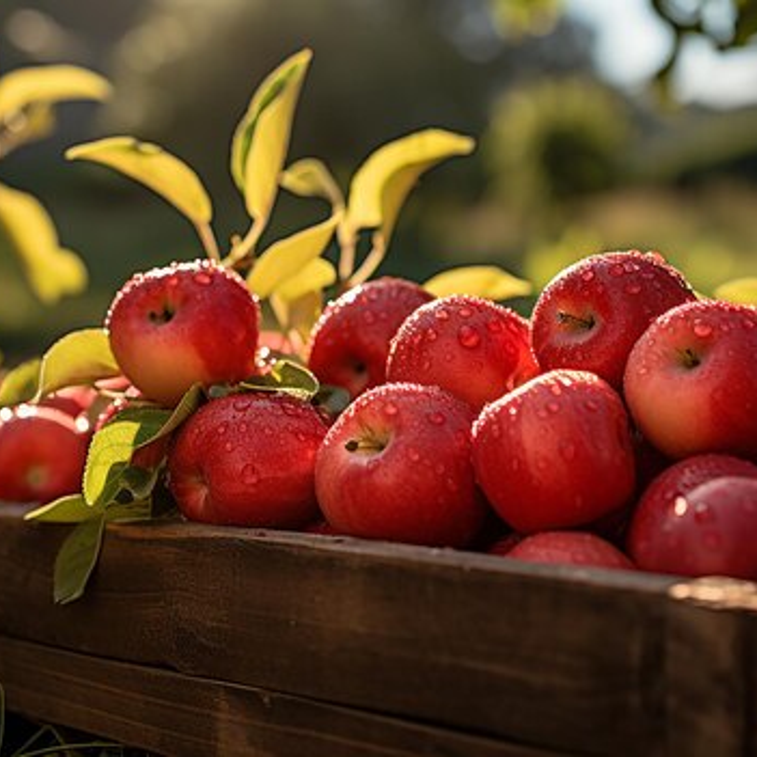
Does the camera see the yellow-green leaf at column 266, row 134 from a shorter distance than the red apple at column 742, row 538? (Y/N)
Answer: N
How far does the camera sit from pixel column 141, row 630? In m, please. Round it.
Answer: 0.95 meters
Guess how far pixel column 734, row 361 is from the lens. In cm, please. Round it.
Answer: 85 centimeters
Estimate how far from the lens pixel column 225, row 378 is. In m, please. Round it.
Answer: 0.99 meters
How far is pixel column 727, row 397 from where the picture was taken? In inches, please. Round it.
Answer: 33 inches
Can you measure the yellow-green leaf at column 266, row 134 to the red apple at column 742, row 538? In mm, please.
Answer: 401 millimeters
